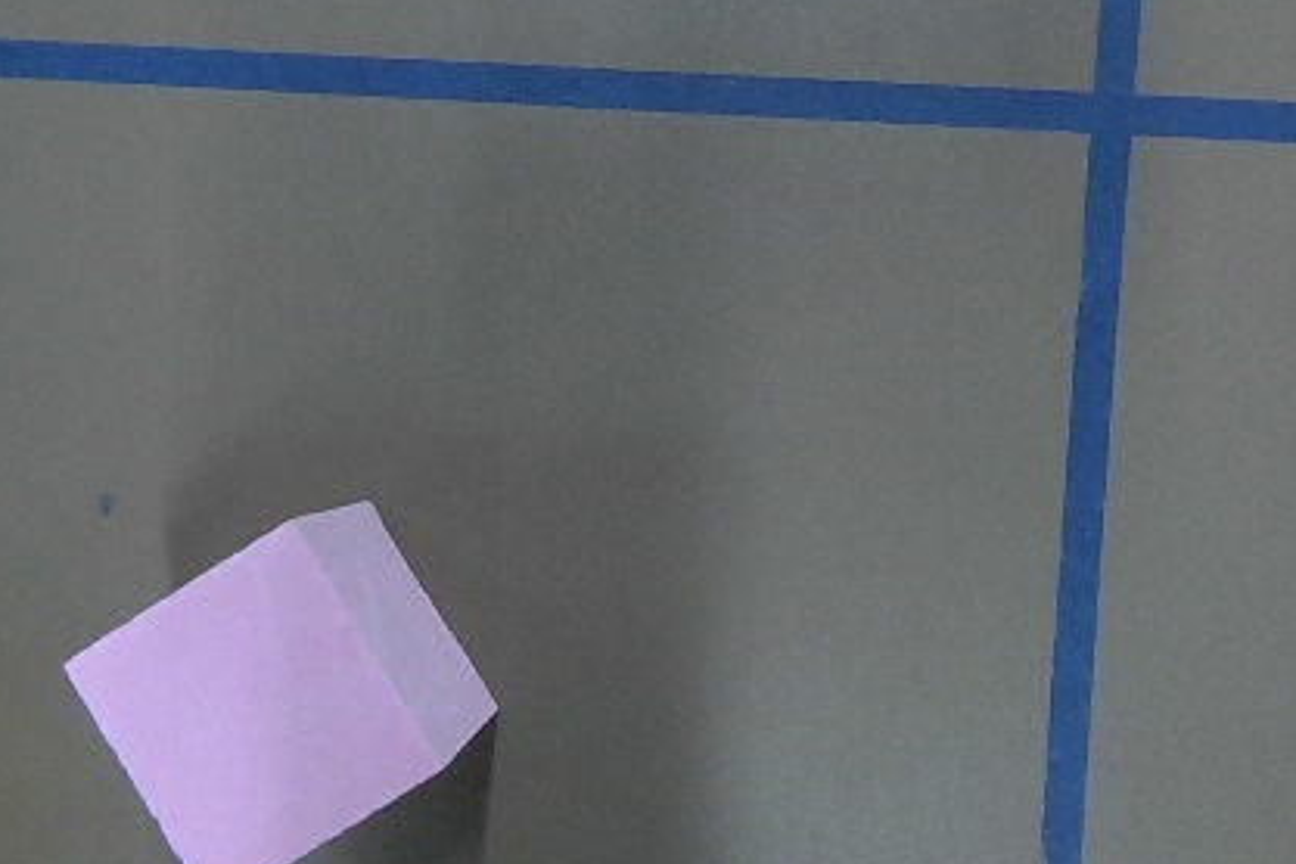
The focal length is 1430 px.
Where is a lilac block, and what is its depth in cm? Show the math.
Pixel: (271, 703)
Endpoints: (134, 788), (430, 606)
Span in the image = sqrt((430 - 134)^2 + (788 - 606)^2) = 347 px
True span ≈ 7.8 cm
Distance from the camera = focal length * true span / span in the image = 1430 * 7.8 / 347 = 32.1 cm
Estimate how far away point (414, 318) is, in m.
0.37
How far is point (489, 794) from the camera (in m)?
0.37
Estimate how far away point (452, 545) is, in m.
0.37
